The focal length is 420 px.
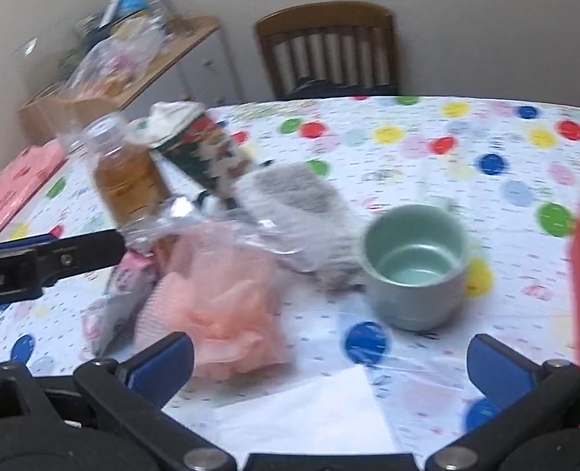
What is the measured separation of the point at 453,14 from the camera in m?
1.058

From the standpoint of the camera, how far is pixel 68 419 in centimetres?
8.1

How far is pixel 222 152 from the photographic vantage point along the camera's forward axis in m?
0.372

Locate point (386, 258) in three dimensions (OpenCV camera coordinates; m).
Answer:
(0.082, 0.020, 0.357)

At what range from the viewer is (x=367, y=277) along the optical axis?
312 mm

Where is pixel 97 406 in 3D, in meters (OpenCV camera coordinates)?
(-0.039, 0.034, 0.074)

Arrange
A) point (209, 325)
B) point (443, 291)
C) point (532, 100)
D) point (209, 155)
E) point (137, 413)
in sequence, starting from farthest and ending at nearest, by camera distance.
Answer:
point (532, 100) > point (209, 155) > point (209, 325) > point (443, 291) > point (137, 413)

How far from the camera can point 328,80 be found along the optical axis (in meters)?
1.294

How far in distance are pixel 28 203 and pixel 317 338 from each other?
25.78 inches

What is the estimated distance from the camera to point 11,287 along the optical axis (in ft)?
0.499

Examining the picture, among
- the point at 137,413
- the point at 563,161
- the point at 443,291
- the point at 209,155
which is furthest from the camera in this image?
the point at 563,161

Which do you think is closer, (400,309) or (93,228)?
(400,309)

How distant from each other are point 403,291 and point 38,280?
0.752 ft

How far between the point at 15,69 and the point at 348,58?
3.210 feet

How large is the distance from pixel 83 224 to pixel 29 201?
233 millimetres

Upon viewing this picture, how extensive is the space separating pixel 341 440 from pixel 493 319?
0.162m

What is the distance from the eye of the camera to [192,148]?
0.364 meters

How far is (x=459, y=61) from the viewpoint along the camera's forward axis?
1.155m

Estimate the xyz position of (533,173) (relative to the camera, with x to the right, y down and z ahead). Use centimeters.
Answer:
(28.4, -7.4, 43.6)

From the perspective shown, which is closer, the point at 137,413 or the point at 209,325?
the point at 137,413

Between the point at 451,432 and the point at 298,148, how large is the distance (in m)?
0.426

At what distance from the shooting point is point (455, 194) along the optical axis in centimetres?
44.2
